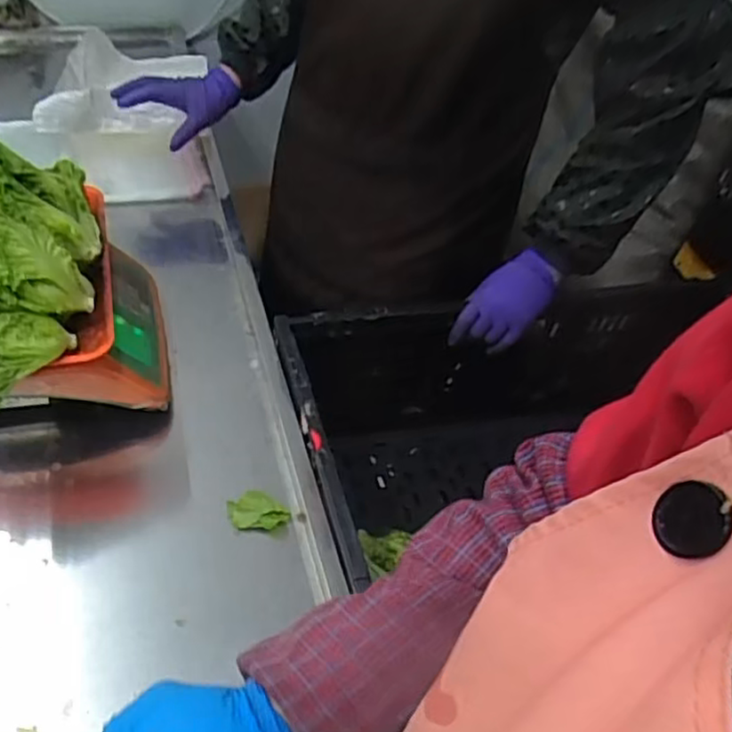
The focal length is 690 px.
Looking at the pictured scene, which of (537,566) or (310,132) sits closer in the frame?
(537,566)

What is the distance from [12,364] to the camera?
560 millimetres

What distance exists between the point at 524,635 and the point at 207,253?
931 mm

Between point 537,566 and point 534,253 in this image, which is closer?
point 537,566

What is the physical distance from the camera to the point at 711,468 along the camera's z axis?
229 mm

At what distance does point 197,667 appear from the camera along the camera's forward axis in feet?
1.769

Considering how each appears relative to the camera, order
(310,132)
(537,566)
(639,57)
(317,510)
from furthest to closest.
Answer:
(310,132) → (639,57) → (317,510) → (537,566)

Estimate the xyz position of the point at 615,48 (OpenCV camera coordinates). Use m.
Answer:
(0.243, -0.309, 0.840)

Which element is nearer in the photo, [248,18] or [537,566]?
[537,566]

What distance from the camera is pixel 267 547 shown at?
25.32 inches

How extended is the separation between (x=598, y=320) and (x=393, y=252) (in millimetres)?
284

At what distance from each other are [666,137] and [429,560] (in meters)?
0.616

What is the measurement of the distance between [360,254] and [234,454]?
13.79 inches

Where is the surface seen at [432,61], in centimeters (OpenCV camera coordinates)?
(6.3, -32.4, 87.6)

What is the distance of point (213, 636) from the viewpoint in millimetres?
561

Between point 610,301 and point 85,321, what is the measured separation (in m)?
0.653

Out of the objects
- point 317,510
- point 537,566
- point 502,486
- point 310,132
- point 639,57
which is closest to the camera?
point 537,566

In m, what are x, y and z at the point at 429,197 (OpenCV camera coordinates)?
(0.069, -0.195, 0.935)

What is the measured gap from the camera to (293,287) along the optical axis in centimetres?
101.1

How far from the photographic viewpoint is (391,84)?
88.3cm

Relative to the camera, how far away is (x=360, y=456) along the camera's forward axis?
0.970m

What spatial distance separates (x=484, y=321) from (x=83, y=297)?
1.534 feet

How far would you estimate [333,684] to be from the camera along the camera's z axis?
335mm
